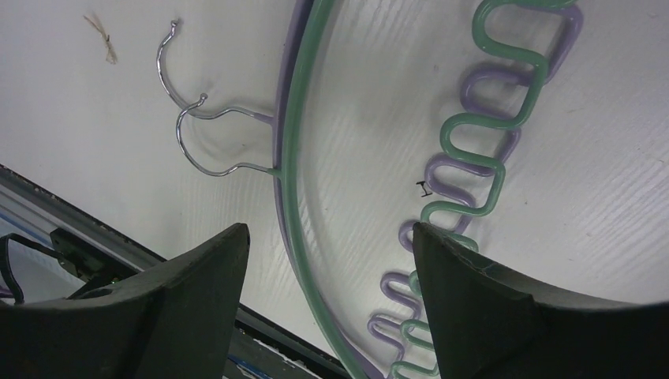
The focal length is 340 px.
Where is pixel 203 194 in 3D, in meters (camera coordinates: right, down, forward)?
(-0.100, 0.003, 0.265)

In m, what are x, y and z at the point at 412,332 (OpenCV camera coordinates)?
(0.060, 0.107, 0.258)

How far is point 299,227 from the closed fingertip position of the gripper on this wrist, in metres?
0.088

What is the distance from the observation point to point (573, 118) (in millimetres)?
148

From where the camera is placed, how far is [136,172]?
0.282 m

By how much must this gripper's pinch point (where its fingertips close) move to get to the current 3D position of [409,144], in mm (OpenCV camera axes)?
(42, -42, 32)

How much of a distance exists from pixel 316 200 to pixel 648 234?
17.4 cm

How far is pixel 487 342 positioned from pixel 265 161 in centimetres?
17.5

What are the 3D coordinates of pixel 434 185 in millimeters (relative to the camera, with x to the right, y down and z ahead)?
(56, -3, 189)

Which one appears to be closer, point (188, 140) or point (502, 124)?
point (502, 124)

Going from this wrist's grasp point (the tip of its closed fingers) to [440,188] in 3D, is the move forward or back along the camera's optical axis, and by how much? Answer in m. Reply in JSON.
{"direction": "forward", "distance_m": 0.039}

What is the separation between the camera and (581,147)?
153mm

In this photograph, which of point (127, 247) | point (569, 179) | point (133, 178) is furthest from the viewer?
point (127, 247)

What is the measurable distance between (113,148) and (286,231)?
0.163 metres

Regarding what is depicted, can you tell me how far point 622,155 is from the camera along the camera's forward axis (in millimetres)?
148

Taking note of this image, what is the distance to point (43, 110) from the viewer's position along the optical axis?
28.4 centimetres

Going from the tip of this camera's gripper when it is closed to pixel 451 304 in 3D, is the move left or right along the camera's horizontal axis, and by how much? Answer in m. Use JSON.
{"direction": "right", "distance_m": 0.037}

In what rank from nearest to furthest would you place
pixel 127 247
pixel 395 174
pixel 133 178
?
1. pixel 395 174
2. pixel 133 178
3. pixel 127 247

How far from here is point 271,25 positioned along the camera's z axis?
0.176m

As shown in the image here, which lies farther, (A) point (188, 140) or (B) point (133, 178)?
(B) point (133, 178)

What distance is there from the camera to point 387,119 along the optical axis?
0.180 metres

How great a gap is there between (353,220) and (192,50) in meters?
0.143

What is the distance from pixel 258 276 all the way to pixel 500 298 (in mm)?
250

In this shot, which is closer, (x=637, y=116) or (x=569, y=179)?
(x=637, y=116)

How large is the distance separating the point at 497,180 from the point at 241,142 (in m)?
0.154

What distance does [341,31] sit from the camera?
165mm

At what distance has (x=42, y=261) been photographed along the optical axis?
1.438 feet
